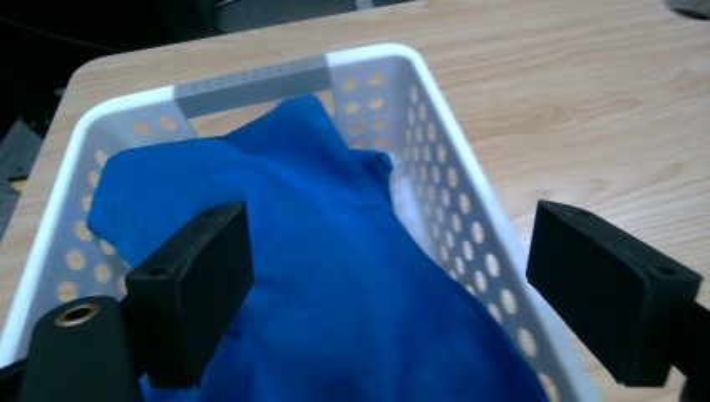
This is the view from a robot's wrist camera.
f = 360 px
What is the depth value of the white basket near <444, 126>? 0.157 metres
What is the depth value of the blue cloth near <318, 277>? 0.166 metres
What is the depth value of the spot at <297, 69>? 0.185 metres
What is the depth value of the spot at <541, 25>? 0.311 metres
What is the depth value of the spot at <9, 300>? 0.209 metres
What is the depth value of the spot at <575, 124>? 0.247 metres
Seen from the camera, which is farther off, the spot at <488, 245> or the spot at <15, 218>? the spot at <15, 218>
